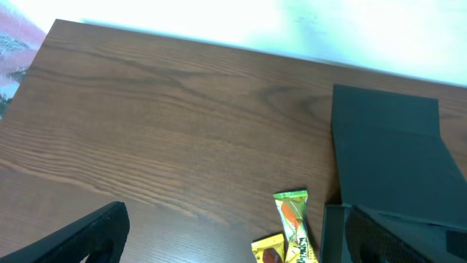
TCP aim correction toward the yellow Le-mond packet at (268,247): right by 54 millimetres, down by 267 millimetres
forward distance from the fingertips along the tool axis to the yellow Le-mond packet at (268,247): 193 millimetres
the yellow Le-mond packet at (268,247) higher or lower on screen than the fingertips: lower
